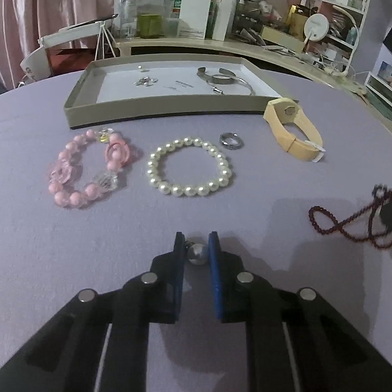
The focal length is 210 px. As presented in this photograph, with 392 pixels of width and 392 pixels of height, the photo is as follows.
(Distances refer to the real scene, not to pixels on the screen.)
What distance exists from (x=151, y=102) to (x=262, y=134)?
12.8 cm

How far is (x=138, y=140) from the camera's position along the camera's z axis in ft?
0.616

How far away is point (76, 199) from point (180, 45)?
0.655 metres

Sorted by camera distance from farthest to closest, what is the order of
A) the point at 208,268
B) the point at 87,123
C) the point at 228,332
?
the point at 87,123 > the point at 208,268 > the point at 228,332

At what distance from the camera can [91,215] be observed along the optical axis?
135 mm

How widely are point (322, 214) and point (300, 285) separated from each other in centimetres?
7.2

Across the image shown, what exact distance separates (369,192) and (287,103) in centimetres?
15.2

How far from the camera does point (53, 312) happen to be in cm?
8.9

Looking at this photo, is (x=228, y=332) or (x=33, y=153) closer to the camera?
(x=228, y=332)

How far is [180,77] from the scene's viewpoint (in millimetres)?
294

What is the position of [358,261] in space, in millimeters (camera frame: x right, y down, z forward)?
(143, 59, 132)

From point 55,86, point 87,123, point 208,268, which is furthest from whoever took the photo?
point 55,86

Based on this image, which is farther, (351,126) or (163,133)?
(351,126)

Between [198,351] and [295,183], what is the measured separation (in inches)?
6.35

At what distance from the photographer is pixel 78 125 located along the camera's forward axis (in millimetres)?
195

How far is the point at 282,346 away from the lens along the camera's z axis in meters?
0.042

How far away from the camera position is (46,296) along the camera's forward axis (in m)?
0.094

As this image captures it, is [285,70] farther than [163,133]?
Yes

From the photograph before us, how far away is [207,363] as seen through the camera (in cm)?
8.7

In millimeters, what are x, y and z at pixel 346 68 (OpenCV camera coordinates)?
(671, -558, 588)

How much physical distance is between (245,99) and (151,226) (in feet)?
0.595

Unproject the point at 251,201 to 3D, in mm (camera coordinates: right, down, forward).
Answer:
(44, 4, 159)

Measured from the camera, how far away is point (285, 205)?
0.160 meters
